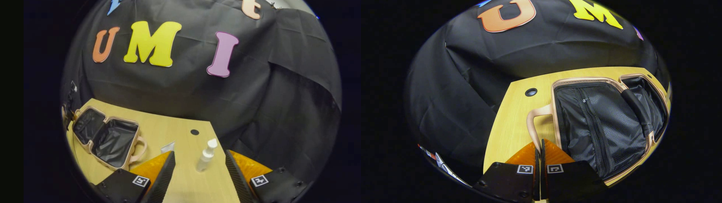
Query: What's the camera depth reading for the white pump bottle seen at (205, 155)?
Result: 0.374m
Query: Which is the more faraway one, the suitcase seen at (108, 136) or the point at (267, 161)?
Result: the point at (267, 161)
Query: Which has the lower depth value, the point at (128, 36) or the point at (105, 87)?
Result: the point at (128, 36)
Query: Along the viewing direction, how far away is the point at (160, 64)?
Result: 0.692m
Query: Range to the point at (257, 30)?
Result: 0.560m
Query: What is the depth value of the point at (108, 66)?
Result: 0.700m
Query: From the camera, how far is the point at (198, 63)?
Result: 0.677m
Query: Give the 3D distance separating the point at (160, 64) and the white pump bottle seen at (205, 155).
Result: 0.597m
